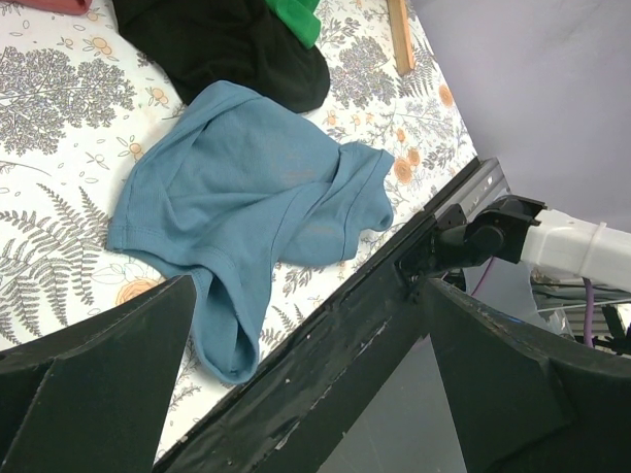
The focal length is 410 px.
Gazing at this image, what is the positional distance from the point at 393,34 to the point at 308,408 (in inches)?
21.98

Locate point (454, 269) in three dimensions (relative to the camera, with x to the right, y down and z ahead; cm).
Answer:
(21.8, 5.2, 63.8)

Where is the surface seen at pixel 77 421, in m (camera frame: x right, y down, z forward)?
(-0.046, 0.036, 0.077)

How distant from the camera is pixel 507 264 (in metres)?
0.751

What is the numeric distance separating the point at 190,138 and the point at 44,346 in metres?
0.311

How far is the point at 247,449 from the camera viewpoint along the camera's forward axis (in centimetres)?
37.2

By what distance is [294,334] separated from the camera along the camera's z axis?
43.1 cm

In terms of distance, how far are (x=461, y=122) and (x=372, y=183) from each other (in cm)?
37.3

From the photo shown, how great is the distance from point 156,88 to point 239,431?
32.8cm

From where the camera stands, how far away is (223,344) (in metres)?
0.350

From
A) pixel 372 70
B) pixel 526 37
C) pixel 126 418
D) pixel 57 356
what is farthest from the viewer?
pixel 526 37

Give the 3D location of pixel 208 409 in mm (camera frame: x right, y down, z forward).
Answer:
(-95, 153, 355)

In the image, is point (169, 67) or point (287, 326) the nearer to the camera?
point (169, 67)

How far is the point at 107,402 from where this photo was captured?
3.46 inches

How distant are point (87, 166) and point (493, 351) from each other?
334 millimetres

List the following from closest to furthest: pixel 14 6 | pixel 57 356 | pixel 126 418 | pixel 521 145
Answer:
pixel 57 356 < pixel 126 418 < pixel 14 6 < pixel 521 145

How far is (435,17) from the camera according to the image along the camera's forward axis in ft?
2.353

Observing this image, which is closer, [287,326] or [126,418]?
[126,418]

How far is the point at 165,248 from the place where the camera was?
1.125ft

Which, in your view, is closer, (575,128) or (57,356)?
(57,356)

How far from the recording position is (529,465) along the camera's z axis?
0.257 ft

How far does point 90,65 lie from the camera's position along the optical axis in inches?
13.32

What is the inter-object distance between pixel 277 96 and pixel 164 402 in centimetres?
36.5
